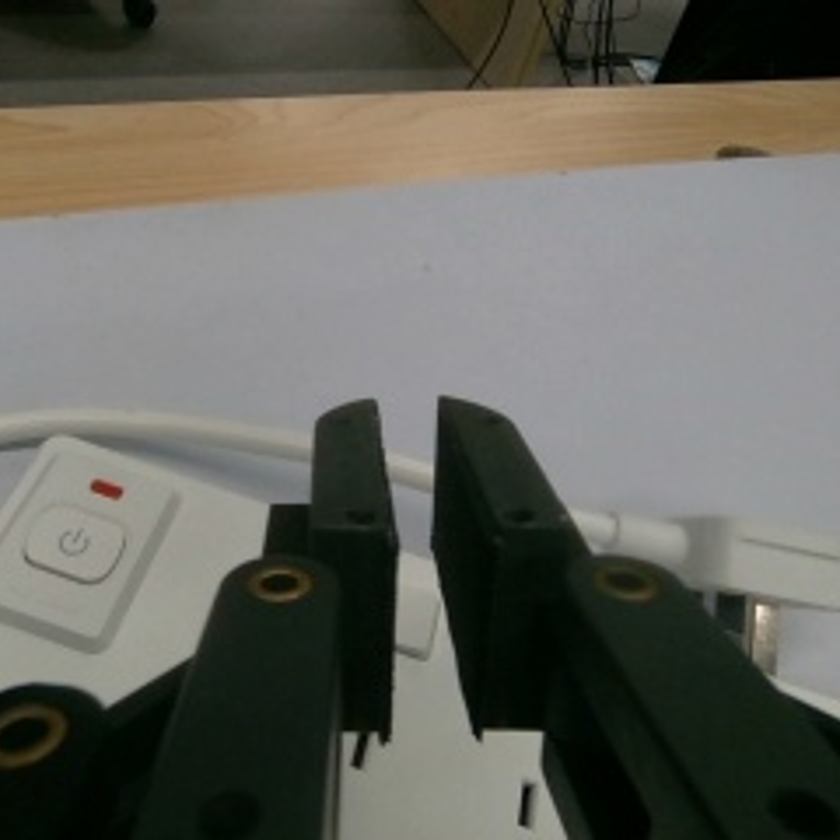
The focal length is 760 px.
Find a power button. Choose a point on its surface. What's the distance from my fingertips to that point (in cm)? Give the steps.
Where the fingertips would meet: at (394, 470), depth ≈ 11.4 cm
Power button: at (75, 540), depth ≈ 14.9 cm
Forward = object depth - fingertip depth = 14.9 - 11.4 = 3.5 cm
Right of the fingertips ≈ -5.9 cm
Down from the fingertips ≈ 1.6 cm
Total distance = √(forward² + right² + down²) = √(3.5² + (-5.9)² + 1.6²) = 7.0 cm
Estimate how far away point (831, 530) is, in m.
0.222
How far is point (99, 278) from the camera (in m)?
0.233
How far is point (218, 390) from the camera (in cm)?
21.5
